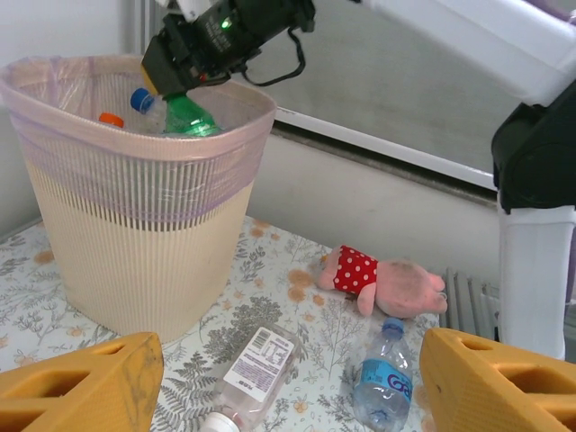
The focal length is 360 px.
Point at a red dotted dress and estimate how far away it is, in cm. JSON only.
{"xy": [355, 270], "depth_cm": 59.0}
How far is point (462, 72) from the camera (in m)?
0.611
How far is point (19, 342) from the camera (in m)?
0.429
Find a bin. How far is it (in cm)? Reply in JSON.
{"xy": [135, 207], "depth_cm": 32.0}
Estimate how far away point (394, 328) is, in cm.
53.0
